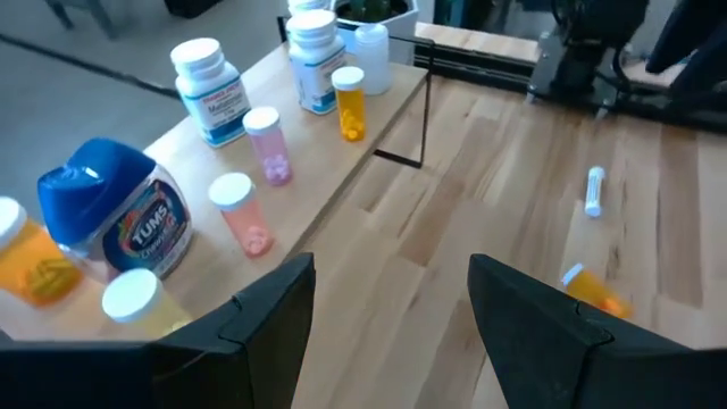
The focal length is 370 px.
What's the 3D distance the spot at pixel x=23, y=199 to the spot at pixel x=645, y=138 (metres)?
Best guess: 2.350 metres.
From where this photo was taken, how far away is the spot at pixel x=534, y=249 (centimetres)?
The camera is 42.1 centimetres from the spot at pixel x=534, y=249.
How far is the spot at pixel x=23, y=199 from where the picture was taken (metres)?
Somewhere near 1.720 metres.
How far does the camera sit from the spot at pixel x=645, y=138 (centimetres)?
Depth: 52.6 centimetres.
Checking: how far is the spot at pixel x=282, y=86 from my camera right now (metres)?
About 0.402 metres.
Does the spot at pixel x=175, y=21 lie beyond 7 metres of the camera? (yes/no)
No
